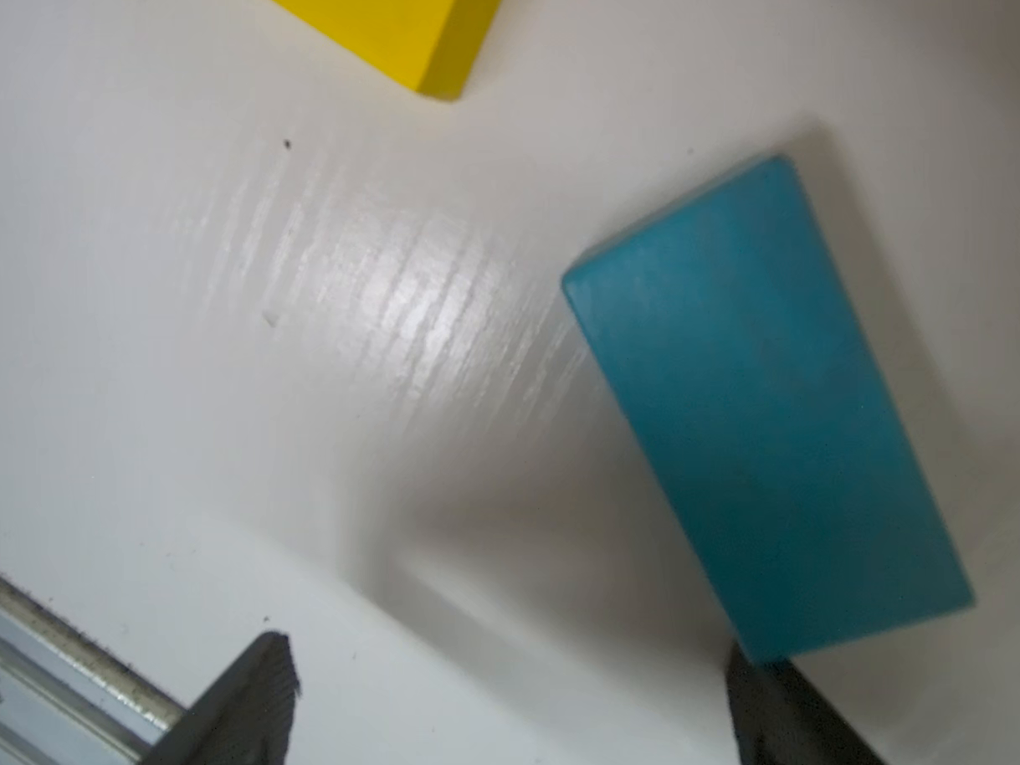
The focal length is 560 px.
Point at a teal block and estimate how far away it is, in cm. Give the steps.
Pixel: (766, 414)
Endpoints: (670, 209), (852, 639)
Size in pixels = sqrt((852 - 670)^2 + (639 - 209)^2) = 467 px
Real size ≈ 6.5 cm
Depth = focal length * real size / size in pixels = 560 * 6.5 / 467 = 7.8 cm
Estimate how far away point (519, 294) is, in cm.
8.6
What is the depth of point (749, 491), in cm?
7.9
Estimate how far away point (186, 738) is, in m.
0.074
